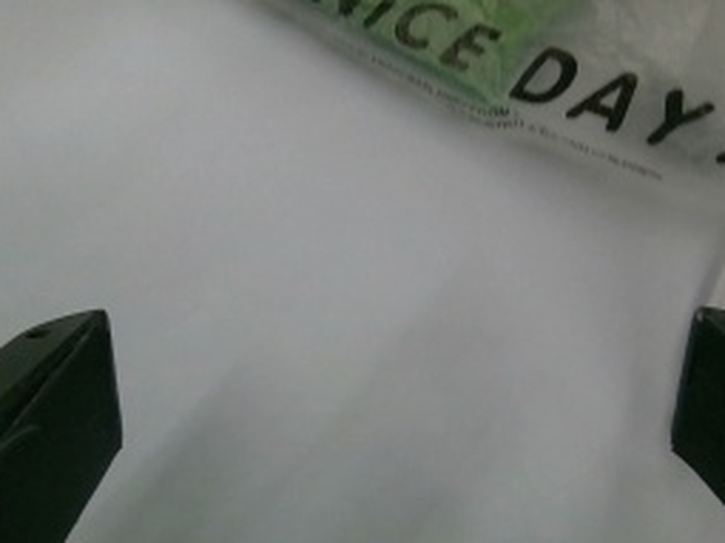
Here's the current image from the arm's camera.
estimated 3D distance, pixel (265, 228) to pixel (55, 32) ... 0.085 m
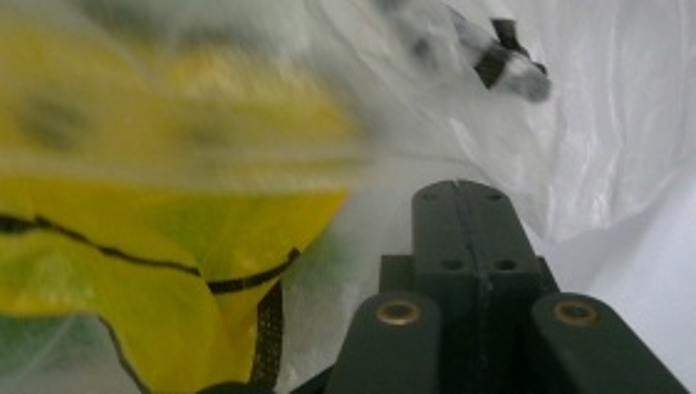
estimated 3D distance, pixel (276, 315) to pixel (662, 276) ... 0.113 m
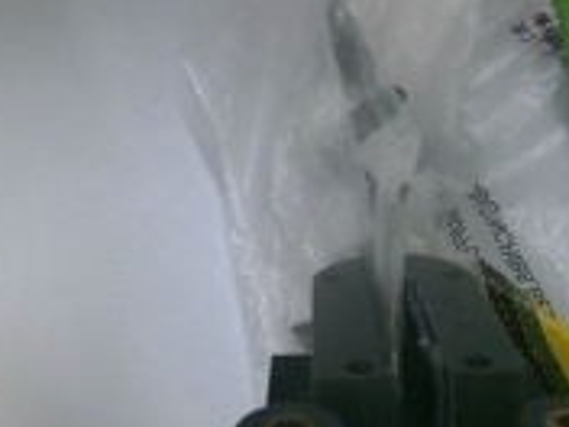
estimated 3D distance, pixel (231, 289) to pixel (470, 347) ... 0.058 m
